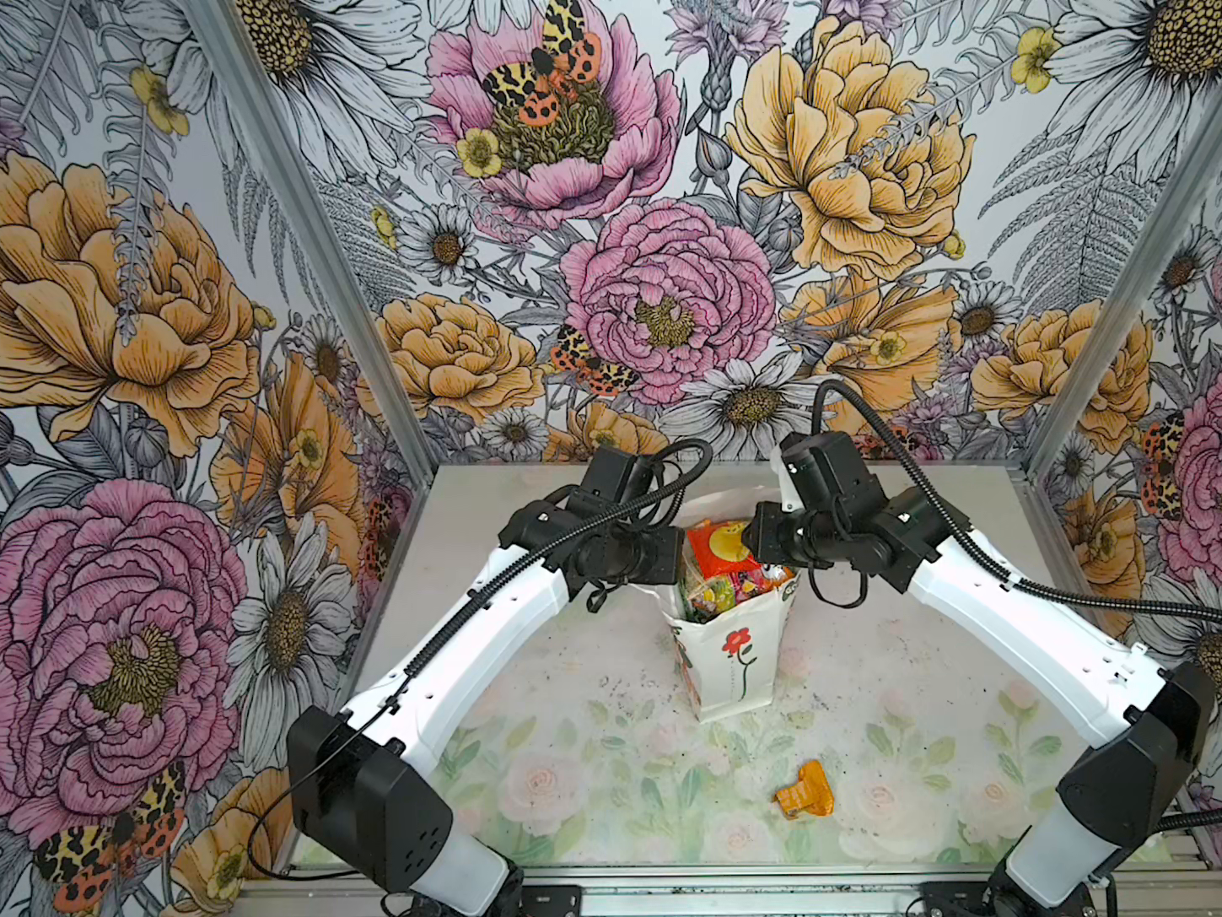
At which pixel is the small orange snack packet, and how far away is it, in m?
(811, 795), 0.838 m
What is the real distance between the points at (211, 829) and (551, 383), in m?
0.77
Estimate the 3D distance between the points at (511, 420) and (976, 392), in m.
0.85
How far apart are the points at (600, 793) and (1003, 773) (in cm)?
54.7
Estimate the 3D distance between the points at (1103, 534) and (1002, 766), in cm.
46.5
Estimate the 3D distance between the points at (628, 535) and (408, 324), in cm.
63.6
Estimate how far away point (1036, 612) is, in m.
0.49
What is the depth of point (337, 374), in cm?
97.2
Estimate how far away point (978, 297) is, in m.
1.01
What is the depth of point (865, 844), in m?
0.81
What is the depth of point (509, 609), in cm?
49.6
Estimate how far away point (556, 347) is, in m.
1.06
